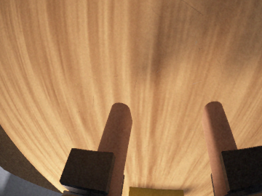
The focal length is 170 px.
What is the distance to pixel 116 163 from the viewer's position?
7.6 cm

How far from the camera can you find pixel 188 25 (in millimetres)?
88

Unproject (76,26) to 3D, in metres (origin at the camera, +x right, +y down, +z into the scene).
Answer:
(-0.037, -0.045, 0.099)

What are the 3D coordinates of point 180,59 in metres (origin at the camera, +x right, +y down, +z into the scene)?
(0.032, -0.025, 0.103)

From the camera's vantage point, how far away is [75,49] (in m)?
0.111

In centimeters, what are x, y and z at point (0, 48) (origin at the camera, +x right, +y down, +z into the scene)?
(-12.3, -3.9, 12.0)

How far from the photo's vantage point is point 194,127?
0.482 feet

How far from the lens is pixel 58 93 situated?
0.142 metres

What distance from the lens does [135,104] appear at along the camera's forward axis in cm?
13.6

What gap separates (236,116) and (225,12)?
97 mm

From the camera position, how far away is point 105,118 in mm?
154

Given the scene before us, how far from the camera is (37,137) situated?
208 mm

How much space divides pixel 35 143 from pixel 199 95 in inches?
9.25

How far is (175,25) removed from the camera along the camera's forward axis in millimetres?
89
